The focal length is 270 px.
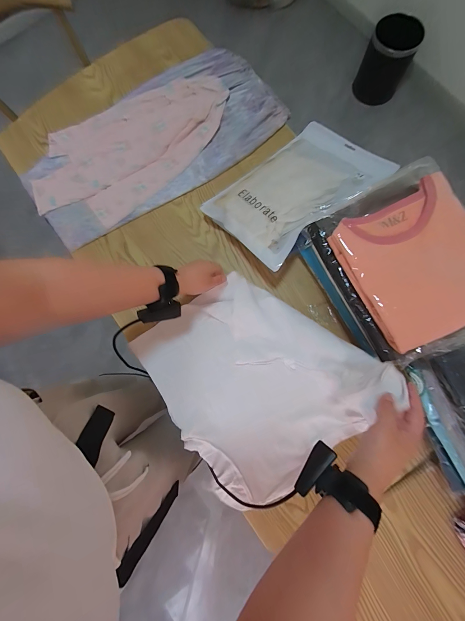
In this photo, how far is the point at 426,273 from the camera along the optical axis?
436mm

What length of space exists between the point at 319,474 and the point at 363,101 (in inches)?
78.67

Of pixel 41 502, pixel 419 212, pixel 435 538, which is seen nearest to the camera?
pixel 41 502

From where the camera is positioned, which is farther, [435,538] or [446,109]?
[446,109]

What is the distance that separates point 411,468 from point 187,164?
802mm

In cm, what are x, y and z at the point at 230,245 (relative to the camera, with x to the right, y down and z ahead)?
(-0.4, -14.7, 61.4)

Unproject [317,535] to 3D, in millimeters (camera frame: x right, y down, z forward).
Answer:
(90, 237, 286)

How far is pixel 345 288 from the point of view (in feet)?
1.52

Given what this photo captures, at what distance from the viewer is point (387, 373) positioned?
0.40 m

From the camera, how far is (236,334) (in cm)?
57.7

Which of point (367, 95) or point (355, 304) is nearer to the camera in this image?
point (355, 304)

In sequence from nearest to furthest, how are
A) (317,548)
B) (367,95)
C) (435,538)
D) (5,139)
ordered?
(317,548), (435,538), (5,139), (367,95)

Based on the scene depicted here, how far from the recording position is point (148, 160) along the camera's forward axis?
0.65m

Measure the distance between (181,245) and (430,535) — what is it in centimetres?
75.2

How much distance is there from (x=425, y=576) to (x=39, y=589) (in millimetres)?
615

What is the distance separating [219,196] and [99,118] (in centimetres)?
38.2

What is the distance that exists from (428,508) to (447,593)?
0.454ft

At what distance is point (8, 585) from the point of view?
0.15 m

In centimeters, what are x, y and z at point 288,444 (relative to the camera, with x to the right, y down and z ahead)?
(11.2, 26.6, 53.9)

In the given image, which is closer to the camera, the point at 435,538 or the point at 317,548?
the point at 317,548

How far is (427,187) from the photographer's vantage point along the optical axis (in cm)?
44.3

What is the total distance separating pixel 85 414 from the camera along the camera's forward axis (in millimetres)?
427

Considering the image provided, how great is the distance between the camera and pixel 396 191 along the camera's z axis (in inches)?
18.39
